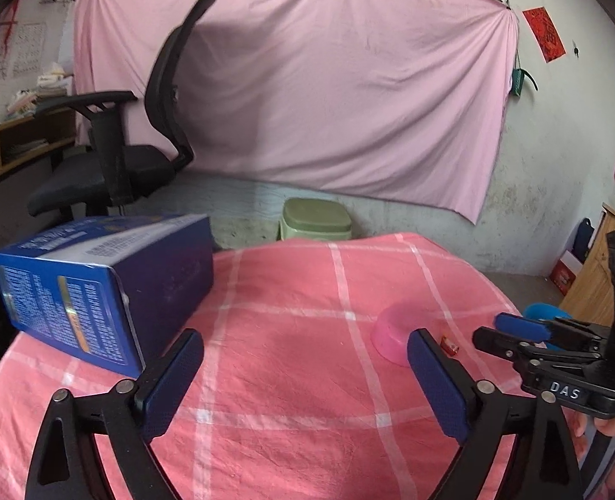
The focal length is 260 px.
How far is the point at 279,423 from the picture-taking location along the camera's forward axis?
0.375 feet

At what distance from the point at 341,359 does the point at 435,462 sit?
0.305 ft

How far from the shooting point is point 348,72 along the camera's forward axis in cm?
75.3

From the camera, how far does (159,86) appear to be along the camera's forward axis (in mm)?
430

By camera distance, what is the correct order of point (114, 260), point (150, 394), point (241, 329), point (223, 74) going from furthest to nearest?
point (223, 74)
point (241, 329)
point (114, 260)
point (150, 394)

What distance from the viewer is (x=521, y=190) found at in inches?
40.90

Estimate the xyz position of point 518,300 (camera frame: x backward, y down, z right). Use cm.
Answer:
(-110.7, 27.7, 121.2)

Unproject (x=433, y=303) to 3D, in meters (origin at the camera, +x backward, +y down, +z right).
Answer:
(-0.229, 0.051, 0.122)

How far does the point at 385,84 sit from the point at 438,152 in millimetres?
344

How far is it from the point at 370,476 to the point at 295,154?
93.1 cm

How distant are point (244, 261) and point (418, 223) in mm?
1051

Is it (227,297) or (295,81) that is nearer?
(227,297)

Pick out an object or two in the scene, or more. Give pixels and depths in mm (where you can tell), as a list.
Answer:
- green stool [316,221]: 836 mm
- battery [449,346]: 179 mm
- black office chair [147,167]: 522 mm
- blue box [102,295]: 95 mm
- wooden cabinet [599,270]
- wooden shelf [9,146]

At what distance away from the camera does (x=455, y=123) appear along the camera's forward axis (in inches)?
32.78

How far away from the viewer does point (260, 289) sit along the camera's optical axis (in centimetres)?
22.0

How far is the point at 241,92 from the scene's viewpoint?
76.6 cm

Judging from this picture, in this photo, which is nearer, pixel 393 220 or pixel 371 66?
pixel 371 66

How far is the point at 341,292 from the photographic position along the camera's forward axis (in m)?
0.23
